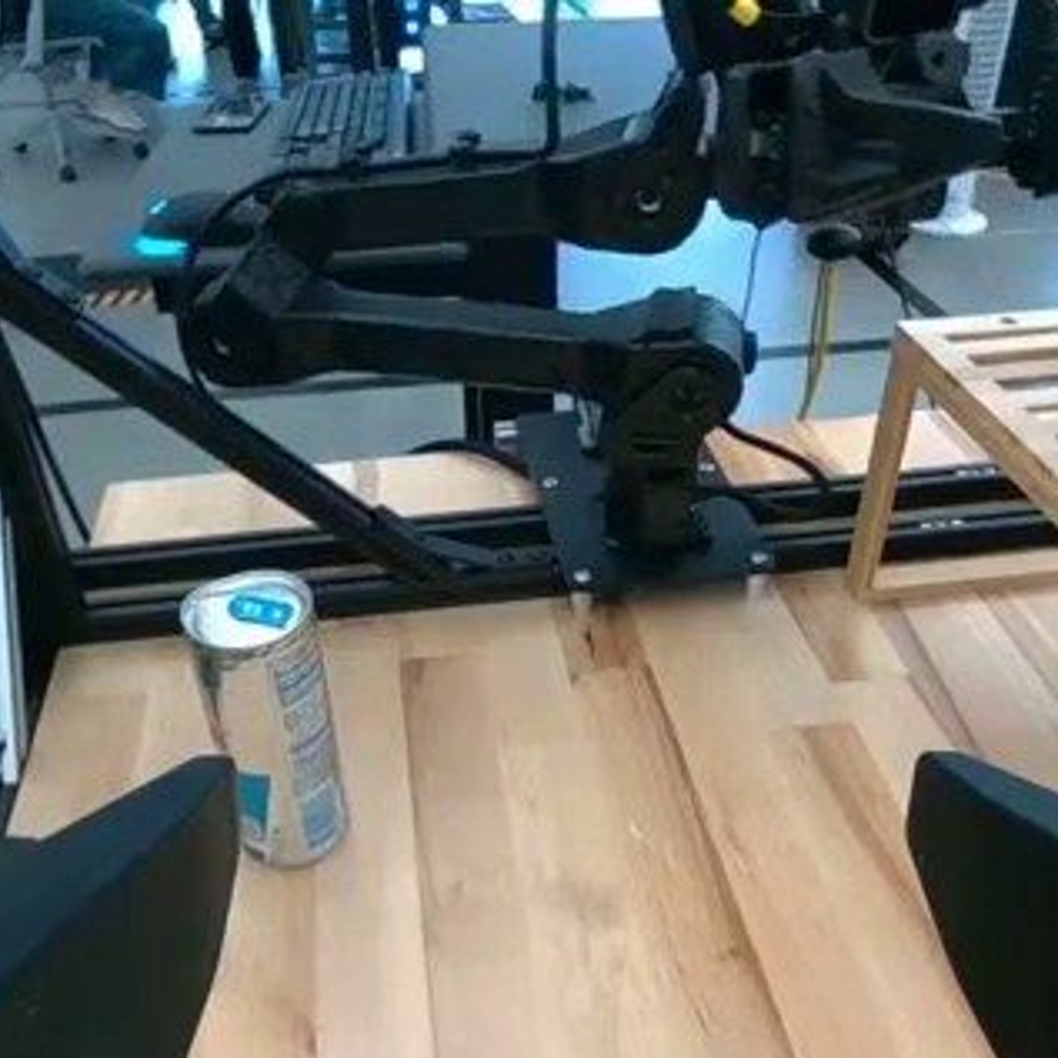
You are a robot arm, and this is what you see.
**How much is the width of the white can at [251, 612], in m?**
0.048

